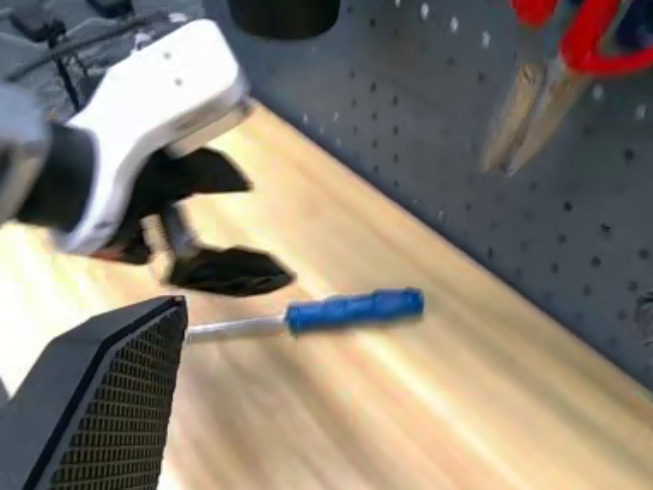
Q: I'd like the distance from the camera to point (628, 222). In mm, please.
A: approximately 336 millimeters
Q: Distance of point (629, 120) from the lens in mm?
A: approximately 306 millimeters
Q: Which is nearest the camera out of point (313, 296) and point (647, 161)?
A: point (647, 161)
